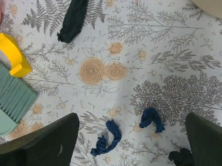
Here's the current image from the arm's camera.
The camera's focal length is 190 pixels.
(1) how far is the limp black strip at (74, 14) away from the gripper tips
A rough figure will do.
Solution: 0.24 m.
